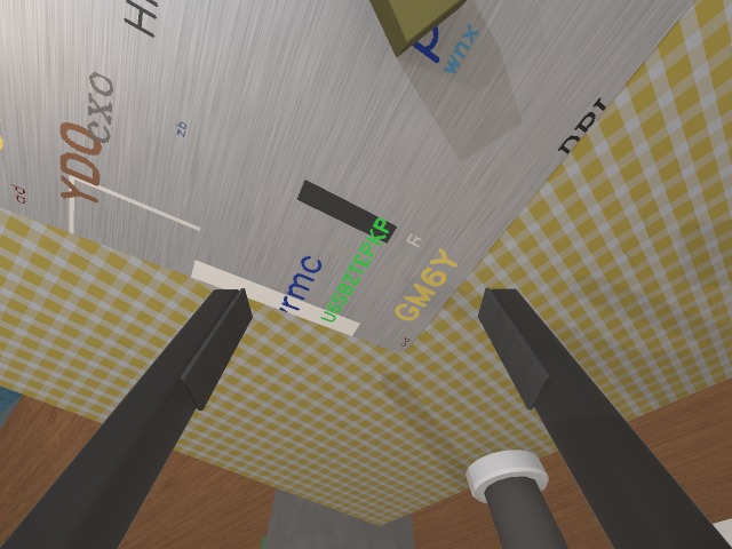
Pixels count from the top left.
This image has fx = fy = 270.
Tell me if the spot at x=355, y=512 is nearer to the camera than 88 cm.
yes

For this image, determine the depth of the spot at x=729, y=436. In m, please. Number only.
1.697

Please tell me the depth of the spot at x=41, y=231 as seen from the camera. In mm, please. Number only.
166

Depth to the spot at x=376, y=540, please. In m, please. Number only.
0.924

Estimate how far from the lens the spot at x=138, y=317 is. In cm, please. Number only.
20.1

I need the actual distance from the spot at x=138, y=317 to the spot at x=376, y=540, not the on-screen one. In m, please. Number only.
1.147

